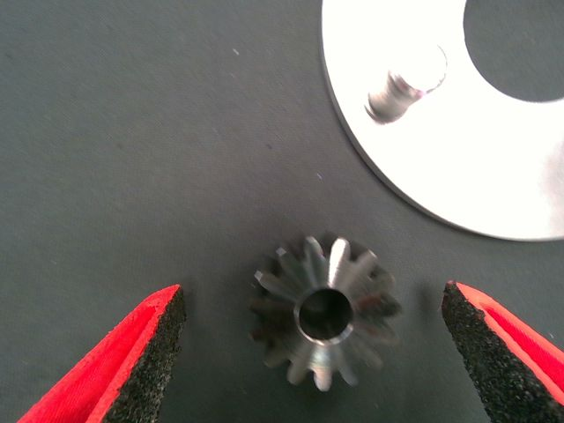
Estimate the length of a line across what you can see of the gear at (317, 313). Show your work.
Physical span ≈ 3.7 cm
Opposite edges: (254, 312), (391, 316)
Span in pixels = sqrt((391 - 254)^2 + (316 - 312)^2) = 137 px
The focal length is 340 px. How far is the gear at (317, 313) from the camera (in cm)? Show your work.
Depth = focal length * physical span / span in pixels = 340 * 3.7 / 137 = 9.2 cm
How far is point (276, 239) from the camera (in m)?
0.114
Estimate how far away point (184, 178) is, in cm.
11.2
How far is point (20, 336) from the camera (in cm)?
11.4
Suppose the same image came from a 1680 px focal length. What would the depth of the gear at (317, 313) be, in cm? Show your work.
Depth = focal length * physical span / span in pixels = 1680 * 3.7 / 137 = 45.4 cm
